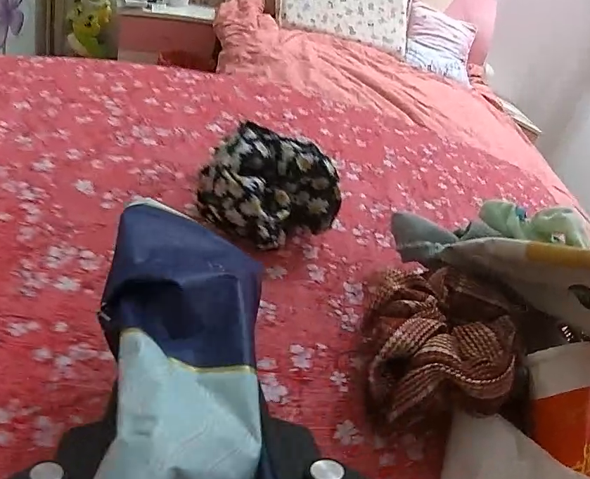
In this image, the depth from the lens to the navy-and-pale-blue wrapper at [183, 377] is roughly 3.8 in.
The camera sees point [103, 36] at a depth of 70.0 in.
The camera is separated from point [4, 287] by 6.2 in.
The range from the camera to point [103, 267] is 7.4 in.
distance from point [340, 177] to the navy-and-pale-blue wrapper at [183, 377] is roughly 9.6 in
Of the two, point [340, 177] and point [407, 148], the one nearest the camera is point [340, 177].
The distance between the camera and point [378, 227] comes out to 11.3 in.
